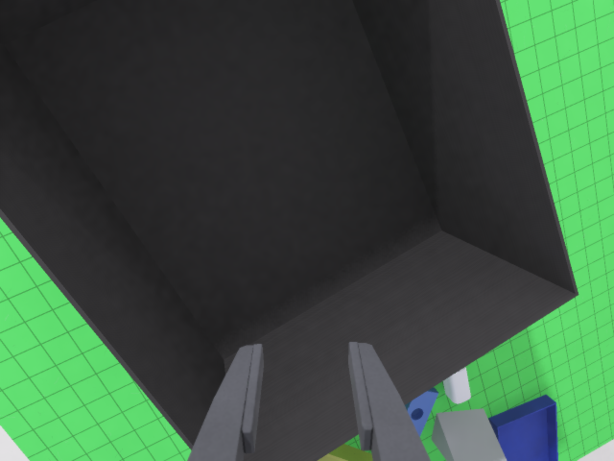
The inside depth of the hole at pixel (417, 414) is 0.8 cm.
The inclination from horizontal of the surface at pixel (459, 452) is 59°.
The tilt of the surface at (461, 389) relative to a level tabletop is 1°.
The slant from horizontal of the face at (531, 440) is 0°.
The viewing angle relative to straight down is 21°.
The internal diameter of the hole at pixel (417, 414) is 1.5 cm.
